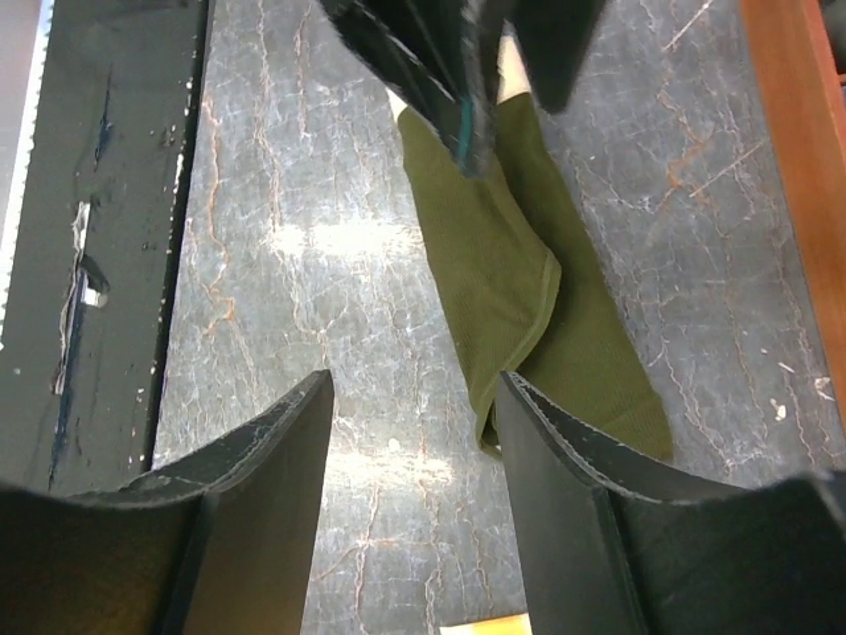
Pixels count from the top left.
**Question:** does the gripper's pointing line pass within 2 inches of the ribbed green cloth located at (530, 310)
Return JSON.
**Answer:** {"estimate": false}

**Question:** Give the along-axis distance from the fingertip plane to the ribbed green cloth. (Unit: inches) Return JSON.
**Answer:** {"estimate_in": 3.8}

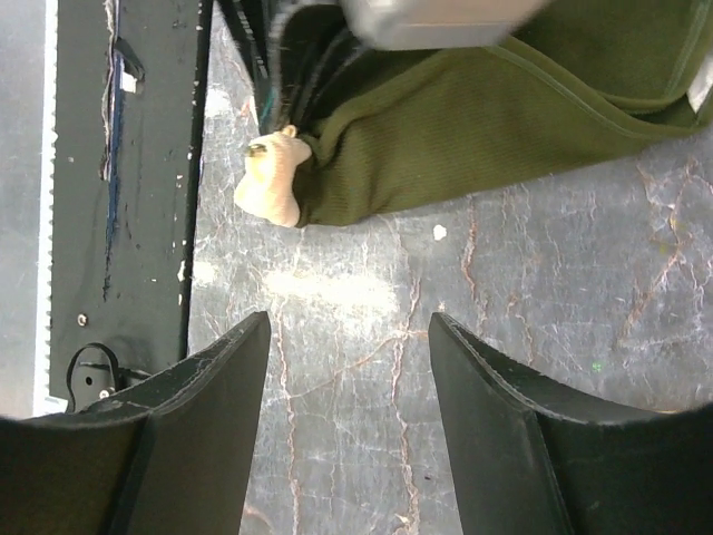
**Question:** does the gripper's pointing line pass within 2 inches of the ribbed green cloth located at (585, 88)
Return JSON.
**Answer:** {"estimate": false}

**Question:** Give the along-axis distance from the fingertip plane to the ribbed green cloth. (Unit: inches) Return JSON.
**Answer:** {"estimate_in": 3.2}

